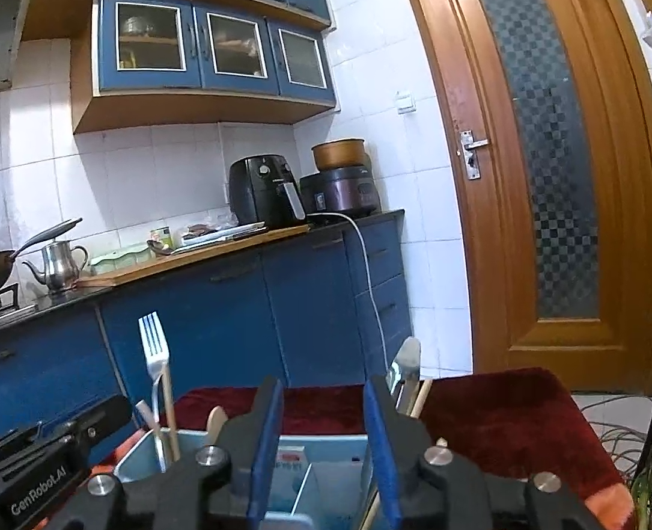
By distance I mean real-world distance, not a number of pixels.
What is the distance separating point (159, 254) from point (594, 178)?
145.6 cm

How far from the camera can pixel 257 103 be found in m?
1.348

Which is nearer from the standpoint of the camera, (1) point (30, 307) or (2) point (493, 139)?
(1) point (30, 307)

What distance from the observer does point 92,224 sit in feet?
3.509

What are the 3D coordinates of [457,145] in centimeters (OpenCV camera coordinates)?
(48.7, -45.0, 126.0)

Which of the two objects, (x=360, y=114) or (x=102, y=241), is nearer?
(x=102, y=241)

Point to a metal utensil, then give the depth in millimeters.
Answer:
[407, 364], 195 millimeters

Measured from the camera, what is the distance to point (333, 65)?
1.576 m

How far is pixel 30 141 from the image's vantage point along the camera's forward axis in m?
0.885

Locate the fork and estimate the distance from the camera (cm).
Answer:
(155,351), 27.6 cm

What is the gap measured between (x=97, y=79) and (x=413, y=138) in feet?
3.908

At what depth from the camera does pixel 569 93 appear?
974 mm

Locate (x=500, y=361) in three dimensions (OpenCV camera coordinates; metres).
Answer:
(0.703, 0.377, 1.326)

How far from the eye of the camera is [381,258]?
146.7 cm

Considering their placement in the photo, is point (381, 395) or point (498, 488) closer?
point (498, 488)

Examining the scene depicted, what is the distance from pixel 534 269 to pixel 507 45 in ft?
2.731

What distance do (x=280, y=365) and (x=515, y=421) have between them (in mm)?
784

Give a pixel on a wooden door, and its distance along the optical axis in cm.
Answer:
[542, 165], 109.9 cm

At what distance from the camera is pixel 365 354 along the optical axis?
53.36 inches

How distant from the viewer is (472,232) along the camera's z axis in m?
1.293
